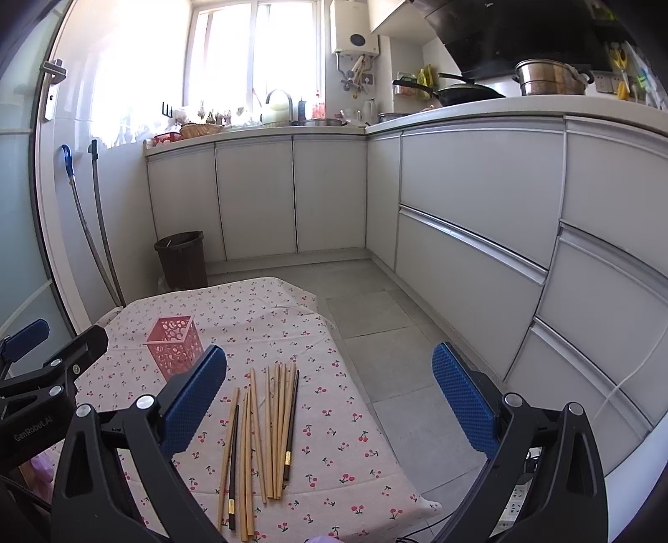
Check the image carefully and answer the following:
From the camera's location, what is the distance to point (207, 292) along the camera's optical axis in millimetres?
654

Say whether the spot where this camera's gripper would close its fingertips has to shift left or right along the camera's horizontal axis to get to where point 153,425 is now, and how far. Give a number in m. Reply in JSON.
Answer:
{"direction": "left", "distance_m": 0.056}

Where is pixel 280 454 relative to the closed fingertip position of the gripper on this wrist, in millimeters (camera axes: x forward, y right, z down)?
(135, -63, 189)

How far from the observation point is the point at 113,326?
1.607 ft

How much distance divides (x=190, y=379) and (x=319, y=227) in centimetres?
135.6

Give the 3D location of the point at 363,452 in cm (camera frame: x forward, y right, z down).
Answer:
(26.7, 4.3, 22.3)

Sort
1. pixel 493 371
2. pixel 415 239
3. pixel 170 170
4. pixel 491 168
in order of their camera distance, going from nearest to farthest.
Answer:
1. pixel 491 168
2. pixel 493 371
3. pixel 415 239
4. pixel 170 170

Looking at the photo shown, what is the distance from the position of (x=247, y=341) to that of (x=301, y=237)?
984mm

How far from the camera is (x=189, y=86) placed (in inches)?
53.57

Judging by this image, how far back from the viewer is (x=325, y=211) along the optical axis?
4.498ft

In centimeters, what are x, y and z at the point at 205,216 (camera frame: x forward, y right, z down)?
(122.2, -65.6, -31.3)

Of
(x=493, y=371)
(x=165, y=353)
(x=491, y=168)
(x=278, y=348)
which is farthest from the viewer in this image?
(x=493, y=371)

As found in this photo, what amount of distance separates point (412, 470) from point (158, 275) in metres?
1.402

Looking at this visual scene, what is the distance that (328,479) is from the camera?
9.24 inches

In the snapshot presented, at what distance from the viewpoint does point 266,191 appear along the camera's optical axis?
1250mm

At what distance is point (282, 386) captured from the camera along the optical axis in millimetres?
372

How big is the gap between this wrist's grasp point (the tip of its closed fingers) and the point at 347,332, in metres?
0.817

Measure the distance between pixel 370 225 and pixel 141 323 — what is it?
1189 millimetres

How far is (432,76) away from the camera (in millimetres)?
1214

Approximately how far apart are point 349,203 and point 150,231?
1.102m

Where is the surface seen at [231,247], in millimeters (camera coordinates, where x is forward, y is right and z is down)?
(1331, -533, -156)

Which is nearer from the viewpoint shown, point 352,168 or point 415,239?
point 415,239

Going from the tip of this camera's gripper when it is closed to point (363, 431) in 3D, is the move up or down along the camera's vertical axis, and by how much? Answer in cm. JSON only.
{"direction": "down", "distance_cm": 17.2}

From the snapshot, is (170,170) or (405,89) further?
(405,89)

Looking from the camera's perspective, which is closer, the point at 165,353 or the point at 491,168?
the point at 165,353

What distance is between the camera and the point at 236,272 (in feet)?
4.581

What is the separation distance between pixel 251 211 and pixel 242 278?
362 millimetres
